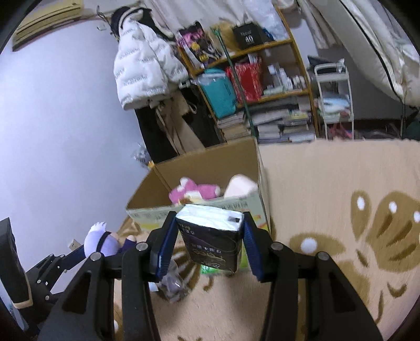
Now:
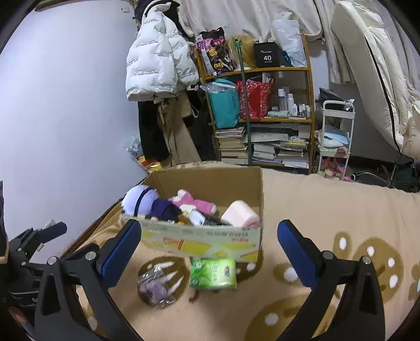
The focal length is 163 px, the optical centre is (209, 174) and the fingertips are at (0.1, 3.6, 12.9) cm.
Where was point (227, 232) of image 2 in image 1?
[225, 206]
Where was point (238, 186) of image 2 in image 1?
[235, 161]
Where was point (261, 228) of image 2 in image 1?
[260, 195]
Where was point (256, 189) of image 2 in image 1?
[254, 160]
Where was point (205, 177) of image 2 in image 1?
[202, 160]
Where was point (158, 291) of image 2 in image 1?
[172, 284]
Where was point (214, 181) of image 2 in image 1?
[213, 161]
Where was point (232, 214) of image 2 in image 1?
[233, 190]
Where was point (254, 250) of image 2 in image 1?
[262, 222]
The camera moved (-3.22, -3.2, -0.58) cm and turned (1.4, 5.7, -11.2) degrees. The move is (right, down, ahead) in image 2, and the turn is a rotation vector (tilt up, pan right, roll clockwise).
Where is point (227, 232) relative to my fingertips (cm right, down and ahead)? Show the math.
Same point in image 1: (225, 206)
Lens distortion: small
Without the rotation = (225, 206) rotated by (-1.4, -5.7, 11.2) degrees = (202, 211)
Shift in x = 202 - 227 = -25 px
Pixels from centre = 202 - 209 = -7 px
Depth = (focal length · move right - pixels from centre · move ahead) / shift = (163 · (-3.22) - (-7) · (-0.58)) / (-25) = (-524.86 - 4.06) / (-25) = -528.92 / (-25) = 21.2 cm
Right of the camera ≈ 2.4 cm
Down from the camera ≈ 8.1 cm
Offset = (right, down, depth) - fingertips = (2.4, 8.1, 21.2) - (0.1, 3.6, 12.9) = (2.3, 4.5, 8.3) cm
Between the fingers? no
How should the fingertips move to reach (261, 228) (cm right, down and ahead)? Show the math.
Same point in image 1: (260, 195)
Lens distortion: too large to triangulate
Estimated depth ≈ 19.4 cm
Right of the camera ≈ 6.7 cm
Down from the camera ≈ 7.0 cm
Offset = (right, down, depth) - fingertips = (6.7, 7.0, 19.4) - (0.1, 3.6, 12.9) = (6.6, 3.4, 6.5) cm
Between the fingers? no
